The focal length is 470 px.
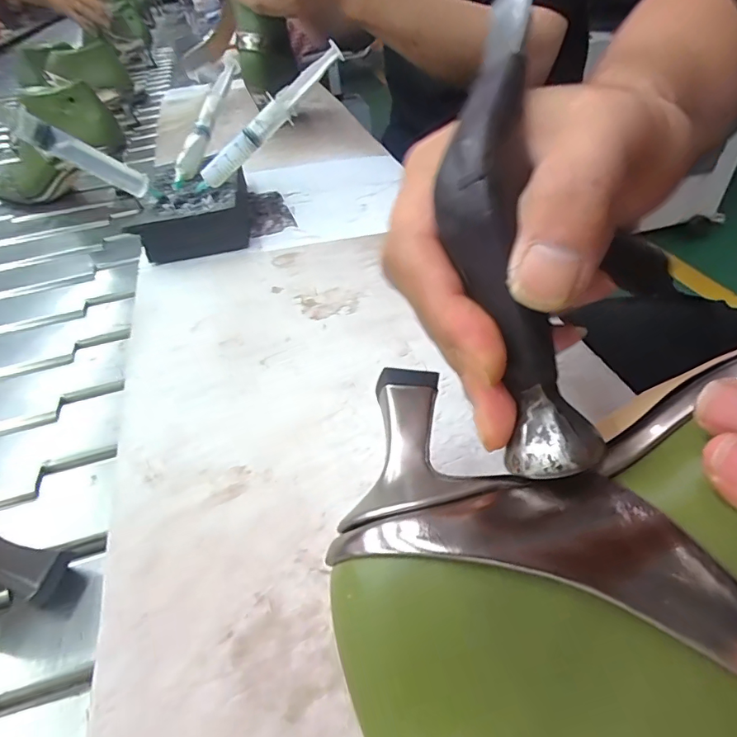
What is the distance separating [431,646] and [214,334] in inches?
8.63

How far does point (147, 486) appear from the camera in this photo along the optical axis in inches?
8.37

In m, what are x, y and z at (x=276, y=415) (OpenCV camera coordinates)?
(-0.046, 0.024, 0.235)

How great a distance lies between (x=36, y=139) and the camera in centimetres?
30.5

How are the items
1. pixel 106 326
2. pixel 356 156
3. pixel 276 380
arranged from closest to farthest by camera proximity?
pixel 276 380
pixel 106 326
pixel 356 156

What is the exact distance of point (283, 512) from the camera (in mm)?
197

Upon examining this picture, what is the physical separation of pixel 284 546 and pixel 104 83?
0.98m

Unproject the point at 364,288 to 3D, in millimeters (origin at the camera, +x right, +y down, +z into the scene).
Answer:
(-3, -53, 312)

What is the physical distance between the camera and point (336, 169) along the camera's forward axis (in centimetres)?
47.5

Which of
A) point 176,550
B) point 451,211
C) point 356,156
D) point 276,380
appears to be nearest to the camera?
point 451,211

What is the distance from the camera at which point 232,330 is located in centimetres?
28.9

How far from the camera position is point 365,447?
21.9cm

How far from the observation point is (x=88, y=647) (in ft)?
0.71

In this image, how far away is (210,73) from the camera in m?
0.70

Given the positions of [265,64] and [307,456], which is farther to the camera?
[265,64]

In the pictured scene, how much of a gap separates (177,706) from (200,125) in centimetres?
41.8

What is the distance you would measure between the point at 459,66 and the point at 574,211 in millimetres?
604

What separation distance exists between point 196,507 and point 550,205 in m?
0.18

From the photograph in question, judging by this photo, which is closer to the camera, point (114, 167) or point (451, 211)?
point (451, 211)

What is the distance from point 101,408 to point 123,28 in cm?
137.0

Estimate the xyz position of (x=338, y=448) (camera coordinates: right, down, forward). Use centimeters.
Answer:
(-1.4, 3.7, 21.9)

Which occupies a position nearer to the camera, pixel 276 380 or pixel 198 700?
pixel 198 700

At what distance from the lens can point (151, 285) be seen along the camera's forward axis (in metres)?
0.34
